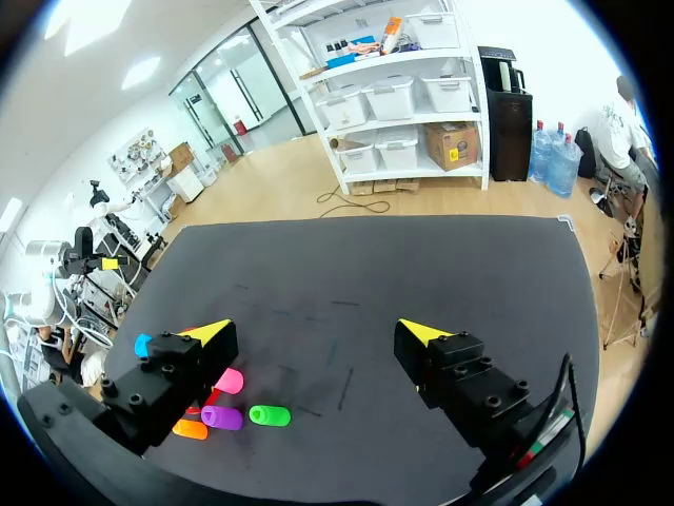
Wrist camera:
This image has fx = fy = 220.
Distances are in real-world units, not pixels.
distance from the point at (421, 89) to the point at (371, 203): 0.9 m
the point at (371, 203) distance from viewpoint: 1.6 m
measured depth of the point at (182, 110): 3.2 m
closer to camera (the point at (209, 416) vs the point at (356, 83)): The point at (209, 416)
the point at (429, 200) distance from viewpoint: 1.4 m
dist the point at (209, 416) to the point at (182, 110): 5.0 m
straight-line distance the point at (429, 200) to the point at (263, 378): 1.4 m
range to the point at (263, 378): 0.3 m
